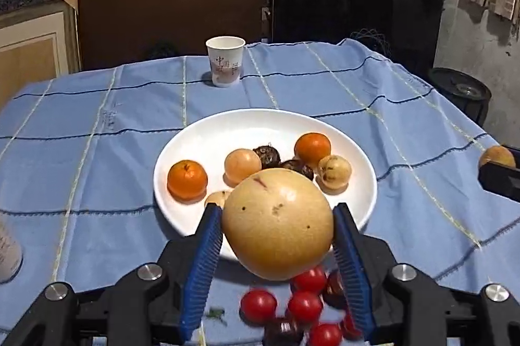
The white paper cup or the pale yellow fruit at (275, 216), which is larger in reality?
The white paper cup.
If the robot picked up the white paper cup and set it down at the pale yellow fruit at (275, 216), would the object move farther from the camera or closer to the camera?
Closer.
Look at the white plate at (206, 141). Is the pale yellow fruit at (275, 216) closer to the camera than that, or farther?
Closer.
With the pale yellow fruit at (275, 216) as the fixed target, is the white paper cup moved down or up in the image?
Down.
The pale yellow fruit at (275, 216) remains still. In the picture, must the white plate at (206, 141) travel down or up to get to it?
Down.
